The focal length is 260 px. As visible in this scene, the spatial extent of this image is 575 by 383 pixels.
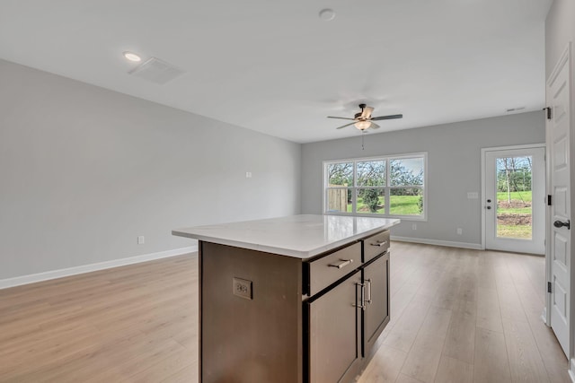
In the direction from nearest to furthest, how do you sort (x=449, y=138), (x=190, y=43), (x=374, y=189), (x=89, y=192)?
(x=190, y=43), (x=89, y=192), (x=449, y=138), (x=374, y=189)

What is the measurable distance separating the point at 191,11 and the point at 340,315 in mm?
2477

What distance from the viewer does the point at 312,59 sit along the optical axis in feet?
9.31

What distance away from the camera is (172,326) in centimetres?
211

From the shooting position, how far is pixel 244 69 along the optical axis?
3086 mm

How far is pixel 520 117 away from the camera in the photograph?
4.67 m

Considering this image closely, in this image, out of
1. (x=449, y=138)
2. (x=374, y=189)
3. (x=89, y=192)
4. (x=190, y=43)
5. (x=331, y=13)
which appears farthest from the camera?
(x=374, y=189)

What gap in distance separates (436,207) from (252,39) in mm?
4947

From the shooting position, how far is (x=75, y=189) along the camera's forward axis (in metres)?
3.38

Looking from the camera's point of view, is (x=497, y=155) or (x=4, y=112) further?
(x=497, y=155)

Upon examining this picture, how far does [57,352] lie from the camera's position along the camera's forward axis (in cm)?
176

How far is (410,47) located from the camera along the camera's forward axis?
2600mm

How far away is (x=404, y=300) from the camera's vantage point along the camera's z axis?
8.70 ft

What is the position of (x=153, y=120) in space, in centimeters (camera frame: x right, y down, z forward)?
(-218, -115, 416)

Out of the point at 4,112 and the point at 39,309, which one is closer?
the point at 39,309

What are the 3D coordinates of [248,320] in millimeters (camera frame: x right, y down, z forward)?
(-178, 591, 1173)

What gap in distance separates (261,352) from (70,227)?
11.5 ft

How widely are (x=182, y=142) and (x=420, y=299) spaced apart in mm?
4255

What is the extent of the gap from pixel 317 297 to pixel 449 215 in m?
5.29

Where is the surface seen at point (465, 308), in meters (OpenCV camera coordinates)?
(1.71, 1.12, 2.46)

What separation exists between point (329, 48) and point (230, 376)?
111 inches

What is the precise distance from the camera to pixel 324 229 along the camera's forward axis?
1.53 meters

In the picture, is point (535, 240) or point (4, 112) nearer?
point (4, 112)
